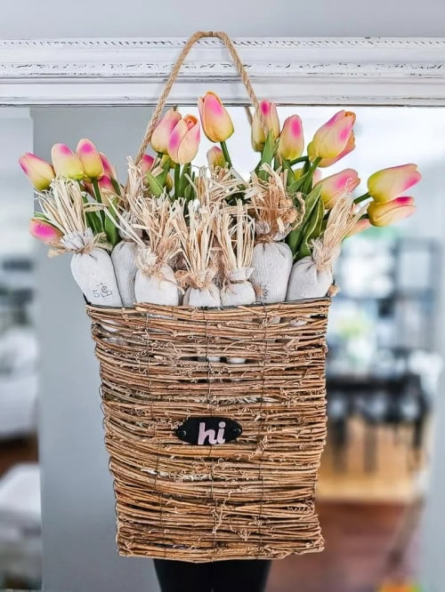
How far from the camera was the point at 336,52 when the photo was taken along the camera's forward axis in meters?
0.82

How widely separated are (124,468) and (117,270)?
241mm

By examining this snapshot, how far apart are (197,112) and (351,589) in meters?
0.77

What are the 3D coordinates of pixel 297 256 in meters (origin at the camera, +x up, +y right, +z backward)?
(0.05, 0.09, -0.68)

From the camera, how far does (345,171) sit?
0.70 metres

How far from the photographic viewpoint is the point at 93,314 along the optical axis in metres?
0.68

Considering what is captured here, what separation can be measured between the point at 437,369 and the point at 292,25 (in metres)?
0.55

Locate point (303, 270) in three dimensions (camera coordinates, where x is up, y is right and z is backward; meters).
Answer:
(0.03, 0.09, -0.66)

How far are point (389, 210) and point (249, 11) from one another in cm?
38

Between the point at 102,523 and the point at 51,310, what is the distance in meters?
0.34

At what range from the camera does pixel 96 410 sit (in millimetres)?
896

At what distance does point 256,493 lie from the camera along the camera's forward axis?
0.69 meters

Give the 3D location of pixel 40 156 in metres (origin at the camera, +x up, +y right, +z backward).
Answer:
(0.21, -0.27, -0.88)

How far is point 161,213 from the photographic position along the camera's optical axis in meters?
0.62

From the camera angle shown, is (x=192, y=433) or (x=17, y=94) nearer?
(x=192, y=433)

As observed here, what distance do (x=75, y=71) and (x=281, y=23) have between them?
307 mm

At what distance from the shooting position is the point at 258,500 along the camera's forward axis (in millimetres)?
691

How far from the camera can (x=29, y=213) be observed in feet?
2.90

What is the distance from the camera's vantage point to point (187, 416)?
667 mm

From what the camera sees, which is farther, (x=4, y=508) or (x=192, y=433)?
(x=4, y=508)

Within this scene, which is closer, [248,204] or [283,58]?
[248,204]
